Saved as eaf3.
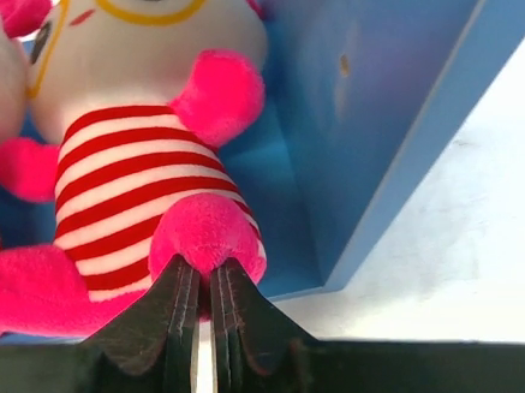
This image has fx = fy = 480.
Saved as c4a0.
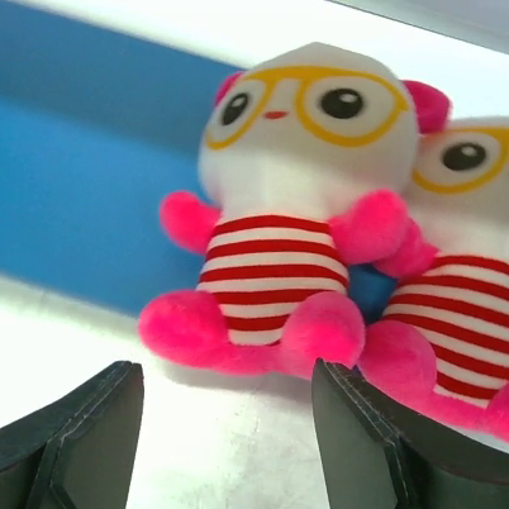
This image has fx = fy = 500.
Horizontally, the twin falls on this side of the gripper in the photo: right
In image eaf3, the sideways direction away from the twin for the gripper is right.
